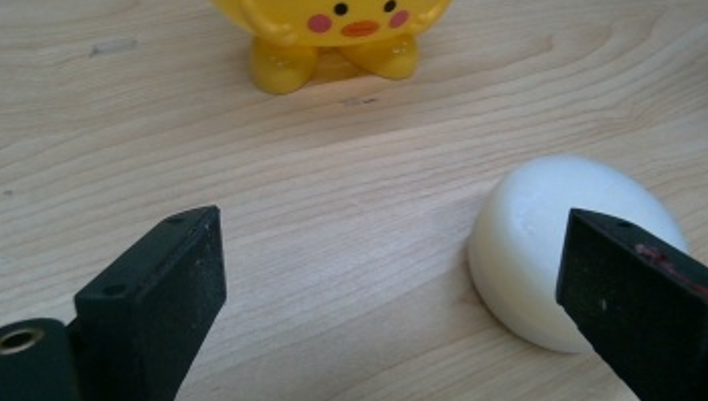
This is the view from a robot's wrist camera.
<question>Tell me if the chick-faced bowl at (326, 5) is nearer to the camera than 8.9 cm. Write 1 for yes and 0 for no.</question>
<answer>0</answer>
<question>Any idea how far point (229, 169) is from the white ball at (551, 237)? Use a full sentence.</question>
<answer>The estimated distance from the white ball at (551, 237) to point (229, 169) is 12.4 cm.</answer>
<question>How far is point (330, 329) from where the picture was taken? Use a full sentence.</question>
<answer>From the lens, point (330, 329) is about 14.7 cm away.</answer>
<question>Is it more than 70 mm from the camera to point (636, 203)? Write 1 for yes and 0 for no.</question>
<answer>1</answer>
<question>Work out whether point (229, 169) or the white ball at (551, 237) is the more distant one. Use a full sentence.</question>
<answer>Seen from the camera, of point (229, 169) and the white ball at (551, 237) the further one is point (229, 169).</answer>
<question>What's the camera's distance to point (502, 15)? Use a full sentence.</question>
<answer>The camera is separated from point (502, 15) by 28.2 cm.</answer>
